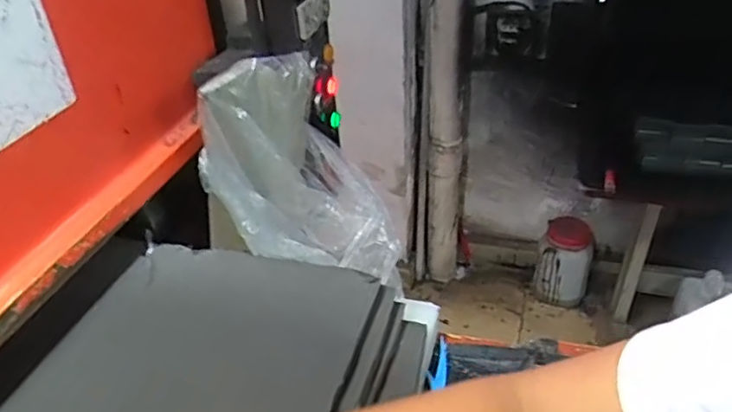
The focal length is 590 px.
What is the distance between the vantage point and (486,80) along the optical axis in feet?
5.784

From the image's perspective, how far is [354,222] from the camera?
0.839 metres

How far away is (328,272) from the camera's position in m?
0.598

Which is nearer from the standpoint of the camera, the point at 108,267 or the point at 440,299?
the point at 108,267

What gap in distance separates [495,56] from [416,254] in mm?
753

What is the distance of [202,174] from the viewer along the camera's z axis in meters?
0.675

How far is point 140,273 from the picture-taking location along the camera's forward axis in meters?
0.613

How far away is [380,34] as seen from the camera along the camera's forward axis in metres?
1.544

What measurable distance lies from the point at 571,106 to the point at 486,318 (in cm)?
77.0

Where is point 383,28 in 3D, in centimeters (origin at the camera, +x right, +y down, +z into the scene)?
(4.6, -45.8, 153.4)

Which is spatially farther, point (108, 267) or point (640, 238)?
point (640, 238)

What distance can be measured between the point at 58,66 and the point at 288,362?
35.5 cm

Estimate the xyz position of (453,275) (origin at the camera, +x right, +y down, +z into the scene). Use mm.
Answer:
(326, 259, 2202)

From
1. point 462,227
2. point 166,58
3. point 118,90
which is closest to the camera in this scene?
point 118,90

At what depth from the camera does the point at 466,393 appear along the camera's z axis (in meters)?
0.364

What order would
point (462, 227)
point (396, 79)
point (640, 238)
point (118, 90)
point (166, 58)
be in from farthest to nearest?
point (462, 227) > point (640, 238) > point (396, 79) > point (166, 58) > point (118, 90)

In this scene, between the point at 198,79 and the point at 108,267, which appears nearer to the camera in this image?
the point at 108,267

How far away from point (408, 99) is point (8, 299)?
54.22 inches

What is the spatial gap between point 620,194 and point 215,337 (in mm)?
1017

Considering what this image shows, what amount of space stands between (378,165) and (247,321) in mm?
1331

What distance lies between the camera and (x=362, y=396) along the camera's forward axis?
50.1 cm

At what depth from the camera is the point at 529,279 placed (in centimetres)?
208.3

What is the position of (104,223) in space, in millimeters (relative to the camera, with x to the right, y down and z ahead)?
(-252, 17, 572)
